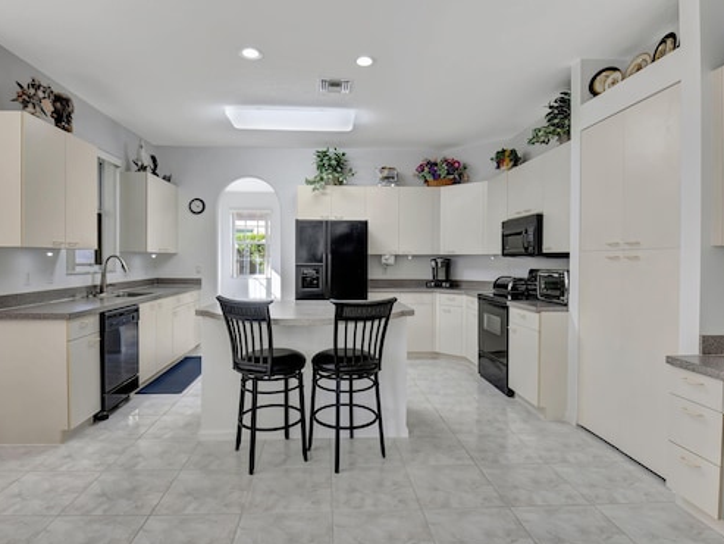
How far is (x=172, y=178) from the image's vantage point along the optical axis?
5.46m

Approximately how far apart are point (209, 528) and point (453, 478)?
1327 mm

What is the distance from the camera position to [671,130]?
2337 mm

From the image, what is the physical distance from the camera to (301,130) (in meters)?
4.43

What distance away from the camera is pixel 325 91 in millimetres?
3602

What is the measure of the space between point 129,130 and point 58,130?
6.27 ft

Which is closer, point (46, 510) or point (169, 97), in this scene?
point (46, 510)

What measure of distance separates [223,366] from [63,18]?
7.91ft

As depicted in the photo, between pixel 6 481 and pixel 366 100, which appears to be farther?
pixel 366 100

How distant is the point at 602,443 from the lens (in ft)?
9.67

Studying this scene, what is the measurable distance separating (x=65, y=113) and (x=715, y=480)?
4641 mm

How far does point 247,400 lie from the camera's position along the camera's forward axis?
9.48ft

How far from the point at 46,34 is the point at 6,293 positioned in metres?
1.79

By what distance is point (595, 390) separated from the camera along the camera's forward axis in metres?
3.00

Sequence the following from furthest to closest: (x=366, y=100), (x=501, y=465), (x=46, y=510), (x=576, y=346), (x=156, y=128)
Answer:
(x=156, y=128), (x=366, y=100), (x=576, y=346), (x=501, y=465), (x=46, y=510)

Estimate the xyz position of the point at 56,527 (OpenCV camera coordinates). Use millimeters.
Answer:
(-1436, 1193, 1935)

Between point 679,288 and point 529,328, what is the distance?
1260 millimetres

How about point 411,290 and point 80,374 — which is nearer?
point 80,374

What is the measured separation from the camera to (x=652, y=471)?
2.53 metres

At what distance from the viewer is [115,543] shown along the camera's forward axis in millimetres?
1837

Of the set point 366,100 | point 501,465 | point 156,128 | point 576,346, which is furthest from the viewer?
point 156,128

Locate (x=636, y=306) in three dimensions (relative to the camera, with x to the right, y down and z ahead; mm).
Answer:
(1668, 207, 2621)

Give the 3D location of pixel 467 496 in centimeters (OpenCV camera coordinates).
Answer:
(56, 119, 227)
